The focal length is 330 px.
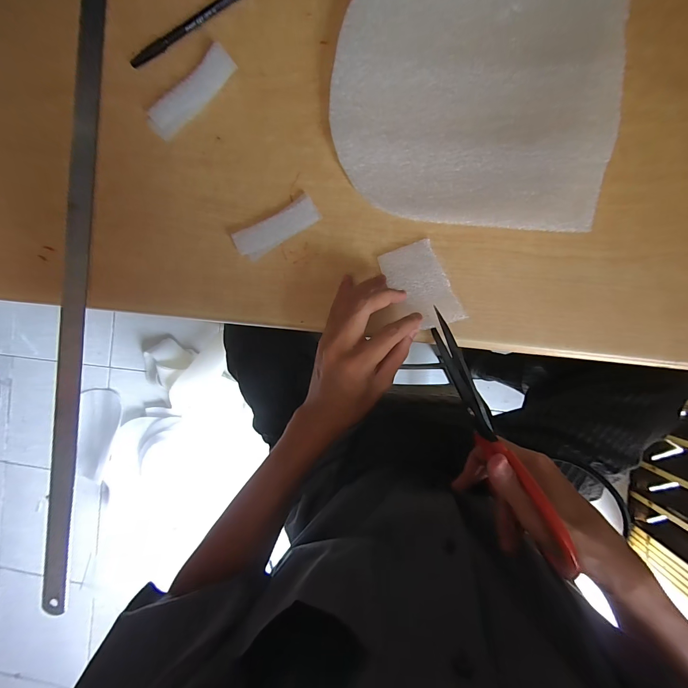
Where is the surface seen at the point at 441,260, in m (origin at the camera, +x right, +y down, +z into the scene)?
(0.094, -0.081, 0.317)

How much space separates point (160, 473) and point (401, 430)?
1070 millimetres

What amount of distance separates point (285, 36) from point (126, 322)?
114.3cm

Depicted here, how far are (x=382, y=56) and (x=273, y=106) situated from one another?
115 millimetres

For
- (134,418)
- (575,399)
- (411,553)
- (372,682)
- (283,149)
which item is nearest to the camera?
(372,682)

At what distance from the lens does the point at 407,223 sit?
317 mm

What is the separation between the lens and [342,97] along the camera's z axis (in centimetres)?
31.2

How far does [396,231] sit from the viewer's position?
12.57 inches

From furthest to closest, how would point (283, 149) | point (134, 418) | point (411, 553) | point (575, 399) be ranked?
point (134, 418) > point (575, 399) > point (283, 149) > point (411, 553)

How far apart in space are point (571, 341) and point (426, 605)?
0.831ft

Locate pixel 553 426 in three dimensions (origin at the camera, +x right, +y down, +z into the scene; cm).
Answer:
(30.5, 11.9, 47.6)

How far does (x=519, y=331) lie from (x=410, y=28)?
0.992ft

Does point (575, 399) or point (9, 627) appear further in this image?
point (9, 627)

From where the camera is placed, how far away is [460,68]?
1.006ft

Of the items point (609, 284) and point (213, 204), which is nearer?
point (609, 284)

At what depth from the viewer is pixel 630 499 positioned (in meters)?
1.018

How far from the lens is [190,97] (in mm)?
336

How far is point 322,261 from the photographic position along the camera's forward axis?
33.1 centimetres

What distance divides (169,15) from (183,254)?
247mm

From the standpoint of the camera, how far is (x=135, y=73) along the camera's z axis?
345 mm

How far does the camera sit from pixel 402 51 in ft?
1.014

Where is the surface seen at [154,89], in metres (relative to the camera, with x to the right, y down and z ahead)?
(-0.201, -0.270, 0.347)
